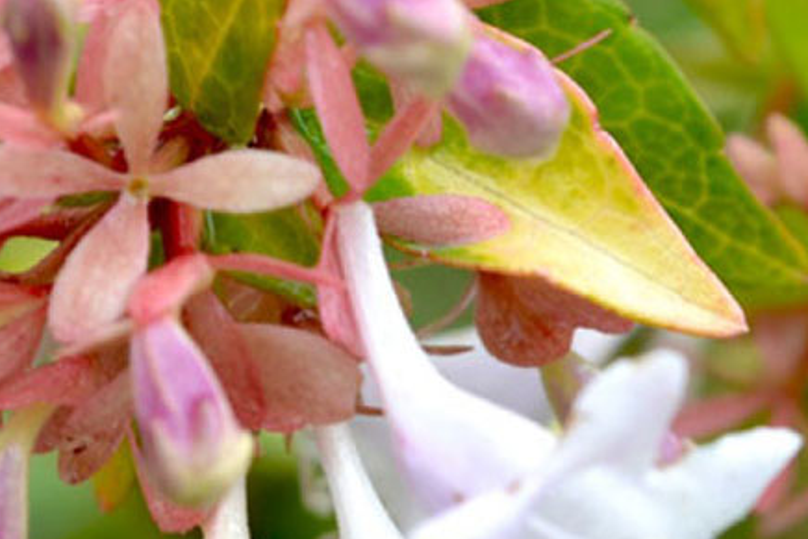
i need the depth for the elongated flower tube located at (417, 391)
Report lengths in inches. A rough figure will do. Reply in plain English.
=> In camera coordinates, the elongated flower tube located at (417, 391) has a depth of 6 inches.
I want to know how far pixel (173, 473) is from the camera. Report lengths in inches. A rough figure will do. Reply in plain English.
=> The z-distance from the camera to pixel (173, 473) is 5 inches.
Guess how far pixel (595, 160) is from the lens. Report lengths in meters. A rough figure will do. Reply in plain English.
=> Measured from the camera, pixel (595, 160) is 0.15 meters away.
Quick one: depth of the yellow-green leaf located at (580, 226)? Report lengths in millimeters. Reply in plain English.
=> The yellow-green leaf located at (580, 226) has a depth from the camera of 151 millimeters.
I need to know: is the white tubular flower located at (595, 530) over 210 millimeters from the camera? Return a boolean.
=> False
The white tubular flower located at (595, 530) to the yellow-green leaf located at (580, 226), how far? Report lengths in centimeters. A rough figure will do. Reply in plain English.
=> In the real scene, the white tubular flower located at (595, 530) and the yellow-green leaf located at (580, 226) are separated by 2 centimeters, point to point.
